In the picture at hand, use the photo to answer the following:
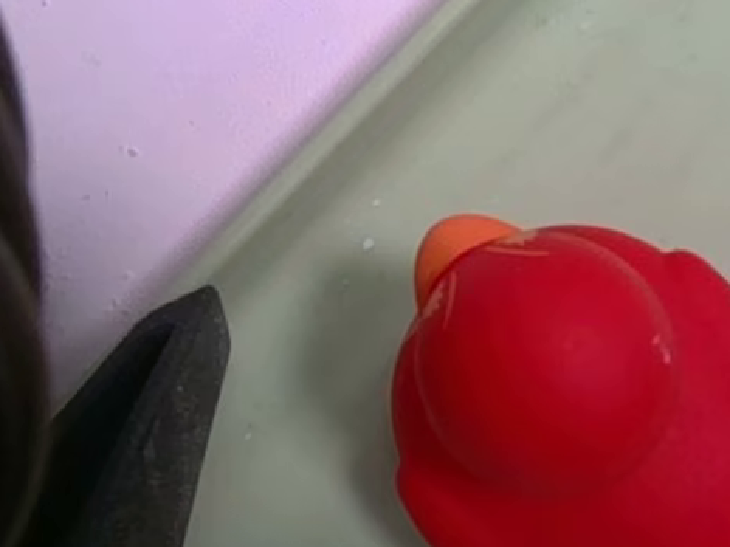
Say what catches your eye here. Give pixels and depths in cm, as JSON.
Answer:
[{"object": "red toy duck", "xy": [595, 425], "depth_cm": 9.3}]

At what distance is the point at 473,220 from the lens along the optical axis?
112mm

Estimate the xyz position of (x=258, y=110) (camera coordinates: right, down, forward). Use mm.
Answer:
(-14, -22, 145)

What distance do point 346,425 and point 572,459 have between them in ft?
0.146

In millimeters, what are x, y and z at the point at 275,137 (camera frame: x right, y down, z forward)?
(-12, -18, 143)

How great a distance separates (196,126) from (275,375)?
3.7cm

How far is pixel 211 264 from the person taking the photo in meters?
0.132

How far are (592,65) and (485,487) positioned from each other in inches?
2.35

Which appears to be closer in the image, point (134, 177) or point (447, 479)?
point (447, 479)

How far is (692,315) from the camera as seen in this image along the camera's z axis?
0.111 meters

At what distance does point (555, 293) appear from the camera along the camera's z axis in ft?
0.305

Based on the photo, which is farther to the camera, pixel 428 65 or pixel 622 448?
pixel 428 65

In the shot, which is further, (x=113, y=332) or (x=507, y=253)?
(x=113, y=332)

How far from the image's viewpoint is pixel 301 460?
134 mm

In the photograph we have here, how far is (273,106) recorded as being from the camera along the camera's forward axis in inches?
5.68

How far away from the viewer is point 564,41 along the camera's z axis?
0.135m

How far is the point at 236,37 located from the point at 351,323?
0.044m

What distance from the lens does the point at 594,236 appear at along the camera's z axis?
118 millimetres
